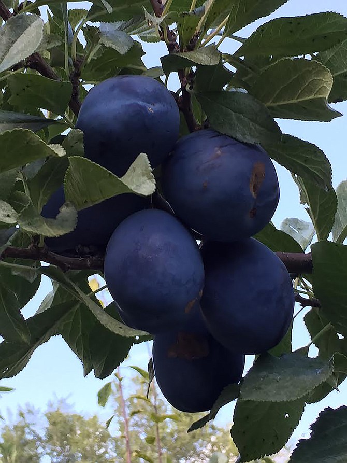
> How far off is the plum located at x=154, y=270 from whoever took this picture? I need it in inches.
That's 13.7 in.
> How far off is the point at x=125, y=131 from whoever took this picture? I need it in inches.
That's 14.3 in.
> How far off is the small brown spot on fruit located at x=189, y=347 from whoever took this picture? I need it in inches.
That's 16.2 in.
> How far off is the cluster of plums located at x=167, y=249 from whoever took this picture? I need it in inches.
That's 13.8 in.
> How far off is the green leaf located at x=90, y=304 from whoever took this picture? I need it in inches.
That's 15.6 in.
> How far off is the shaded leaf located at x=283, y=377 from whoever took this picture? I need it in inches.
That's 14.9 in.
